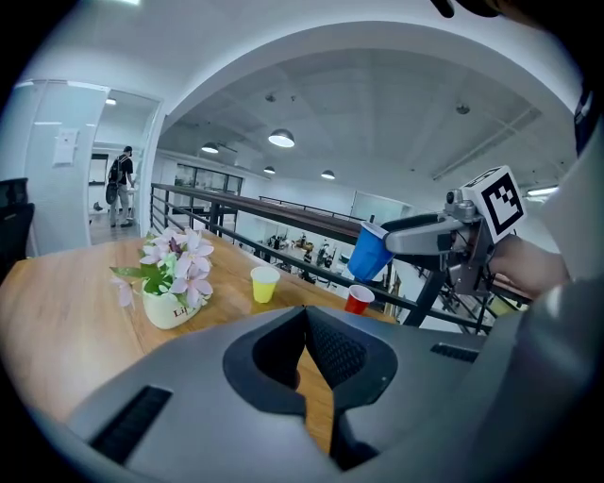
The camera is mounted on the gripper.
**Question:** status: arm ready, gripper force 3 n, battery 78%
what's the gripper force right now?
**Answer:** 3 n

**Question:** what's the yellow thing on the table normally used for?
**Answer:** it's a cup, so it's normally used for holding drinks.

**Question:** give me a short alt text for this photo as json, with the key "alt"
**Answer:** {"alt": "wide-angle view of a wooden table with colourful cups and a pot of pink flowers, beside a railing, with grippers in view"}

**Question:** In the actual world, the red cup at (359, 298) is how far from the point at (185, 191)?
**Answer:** 1.557 metres

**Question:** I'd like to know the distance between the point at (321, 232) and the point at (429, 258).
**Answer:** 0.426 metres

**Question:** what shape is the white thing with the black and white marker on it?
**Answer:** a cube

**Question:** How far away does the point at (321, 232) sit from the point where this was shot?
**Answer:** 0.574 metres

